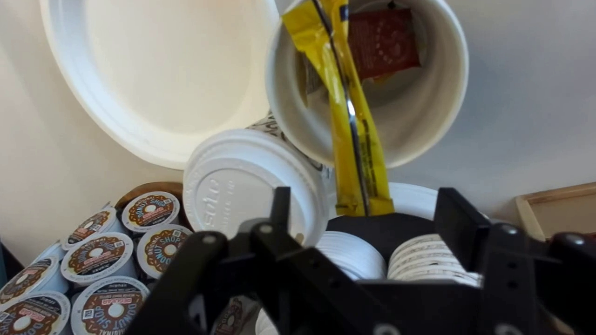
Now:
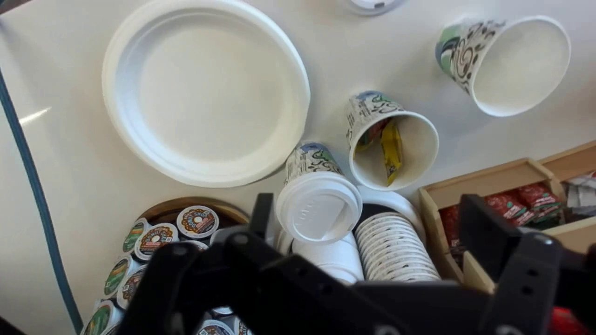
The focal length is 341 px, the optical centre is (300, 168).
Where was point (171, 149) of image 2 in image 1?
[132, 114]
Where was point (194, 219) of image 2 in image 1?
[146, 208]
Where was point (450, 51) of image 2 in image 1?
out of view
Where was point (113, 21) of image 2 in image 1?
out of view
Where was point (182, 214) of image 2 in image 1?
[137, 199]
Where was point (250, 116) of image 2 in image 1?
[212, 63]
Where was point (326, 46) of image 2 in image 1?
out of view
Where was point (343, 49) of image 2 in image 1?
out of view
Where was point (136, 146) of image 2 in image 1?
[87, 107]
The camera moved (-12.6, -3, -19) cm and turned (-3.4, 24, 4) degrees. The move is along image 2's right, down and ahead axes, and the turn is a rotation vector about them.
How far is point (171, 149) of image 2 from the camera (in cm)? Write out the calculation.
Same point in image 1: (132, 114)
Lens distortion: small
Corrected for the turn = (132, 114) rotated by (3.4, -24, -4) degrees = (-121, 89)
Shift in x = -121 - 171 = -292 px
Pixels from centre = -121 - 300 = -421 px
Depth = (focal length · move right - pixels from centre · move ahead) / shift = (341 · (-12.6) - (-421) · (-19)) / (-292) = (-4296.6 - 7999) / (-292) = -12295.6 / (-292) = 42.1 cm
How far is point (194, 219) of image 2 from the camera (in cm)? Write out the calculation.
Same point in image 1: (146, 208)
Lens distortion: small
Corrected for the turn = (146, 208) rotated by (3.4, -24, -4) degrees = (-76, 219)
Shift in x = -76 - 194 = -270 px
Pixels from centre = -76 - 300 = -376 px
Depth = (focal length · move right - pixels from centre · move ahead) / shift = (341 · (-12.6) - (-376) · (-19)) / (-270) = (-4296.6 - 7144) / (-270) = -11440.6 / (-270) = 42.4 cm
